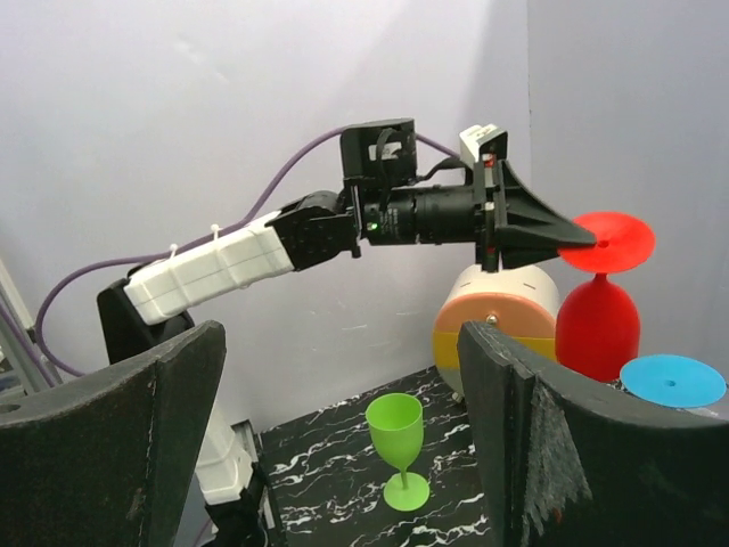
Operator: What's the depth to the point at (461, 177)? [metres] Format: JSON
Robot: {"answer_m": 0.94}
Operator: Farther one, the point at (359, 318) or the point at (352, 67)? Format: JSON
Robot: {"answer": "point at (359, 318)"}
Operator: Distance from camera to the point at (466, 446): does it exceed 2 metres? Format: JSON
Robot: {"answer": false}
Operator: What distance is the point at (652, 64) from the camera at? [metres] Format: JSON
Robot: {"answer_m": 0.71}
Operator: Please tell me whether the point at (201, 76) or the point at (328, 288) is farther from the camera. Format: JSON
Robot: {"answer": "point at (328, 288)"}
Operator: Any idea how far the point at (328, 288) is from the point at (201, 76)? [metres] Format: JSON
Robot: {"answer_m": 0.44}
